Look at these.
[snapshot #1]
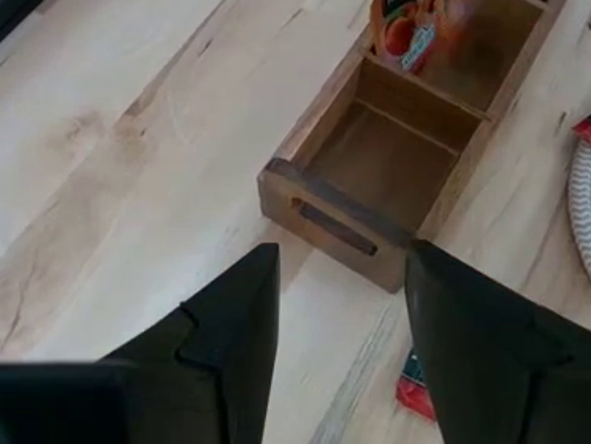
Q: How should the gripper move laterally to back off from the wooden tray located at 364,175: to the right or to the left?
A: Left.
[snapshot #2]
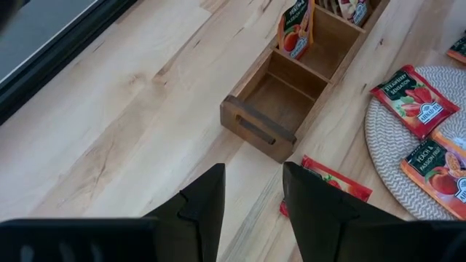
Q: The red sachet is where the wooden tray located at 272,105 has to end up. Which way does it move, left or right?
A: Right.
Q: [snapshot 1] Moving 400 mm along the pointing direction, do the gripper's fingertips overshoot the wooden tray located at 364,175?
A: Yes.
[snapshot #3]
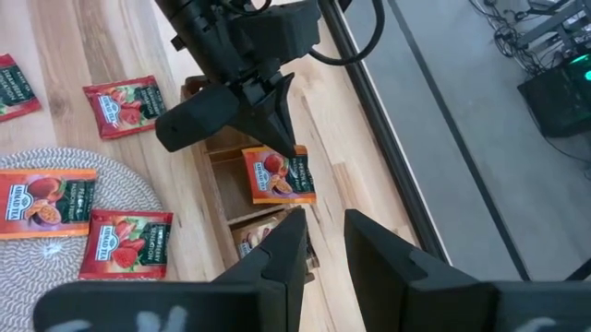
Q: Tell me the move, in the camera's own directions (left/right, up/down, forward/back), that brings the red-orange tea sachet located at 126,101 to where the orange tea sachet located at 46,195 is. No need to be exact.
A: Left 41 mm, down 101 mm, back 61 mm.
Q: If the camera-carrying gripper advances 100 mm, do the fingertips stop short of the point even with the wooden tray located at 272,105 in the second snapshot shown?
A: Yes.
